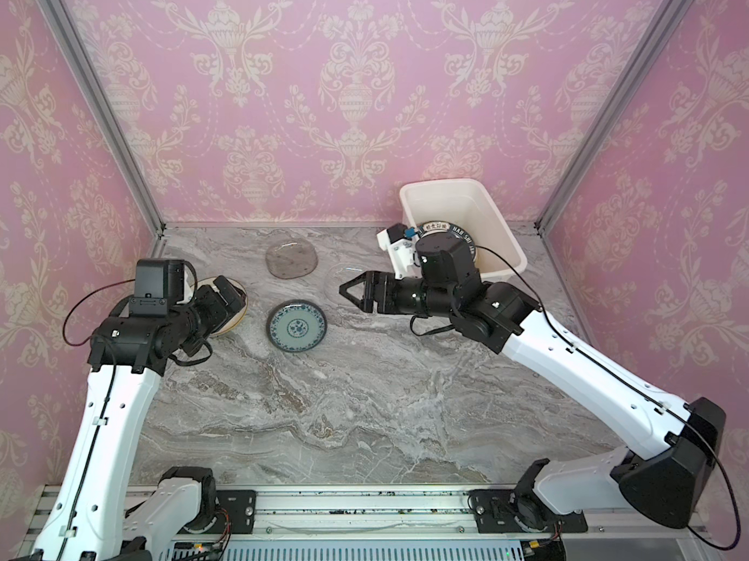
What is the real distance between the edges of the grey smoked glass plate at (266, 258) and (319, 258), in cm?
15.4
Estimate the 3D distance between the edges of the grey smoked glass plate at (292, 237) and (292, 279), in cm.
13.2
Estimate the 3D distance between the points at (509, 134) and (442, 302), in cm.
67.2
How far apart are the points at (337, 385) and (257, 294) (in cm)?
32.6
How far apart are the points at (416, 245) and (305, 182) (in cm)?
65.2
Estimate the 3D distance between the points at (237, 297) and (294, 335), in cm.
37.6
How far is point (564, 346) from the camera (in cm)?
47.3
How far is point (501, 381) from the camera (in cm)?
92.4
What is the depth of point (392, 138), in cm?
104.2
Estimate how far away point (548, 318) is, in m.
0.50
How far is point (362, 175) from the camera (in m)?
1.14
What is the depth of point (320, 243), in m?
1.19
